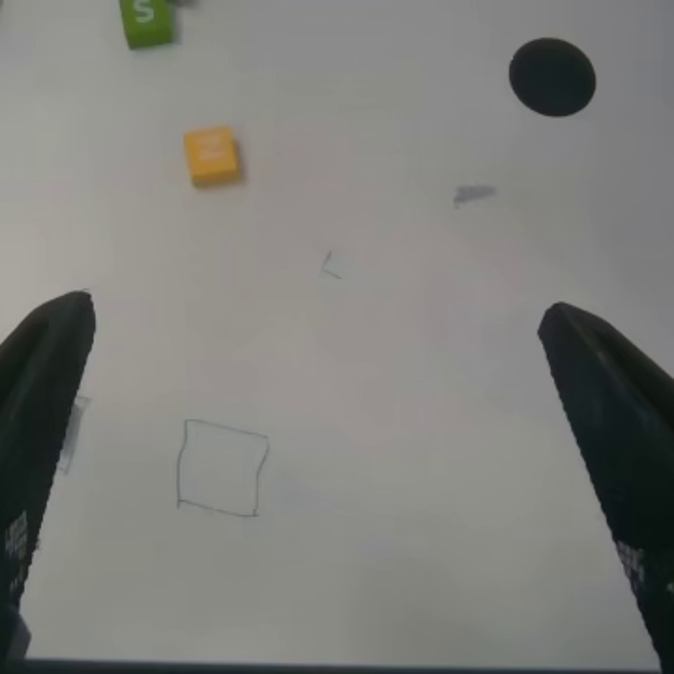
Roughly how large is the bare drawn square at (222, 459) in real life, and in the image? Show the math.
Physical span: about 4.7 cm
Edge pixels: (213, 509), (228, 428)
Span in the image = sqrt((228 - 213)^2 + (509 - 428)^2) = 82 px
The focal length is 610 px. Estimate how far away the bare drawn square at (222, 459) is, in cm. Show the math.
Distance = focal length * physical span / span in the image = 610 * 4.7 / 82 = 35.0 cm
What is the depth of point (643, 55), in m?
0.412
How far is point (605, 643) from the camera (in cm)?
34.1
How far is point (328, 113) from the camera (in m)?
0.396
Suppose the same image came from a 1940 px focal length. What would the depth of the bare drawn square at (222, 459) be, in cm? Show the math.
Distance = focal length * physical span / span in the image = 1940 * 4.7 / 82 = 111.2 cm
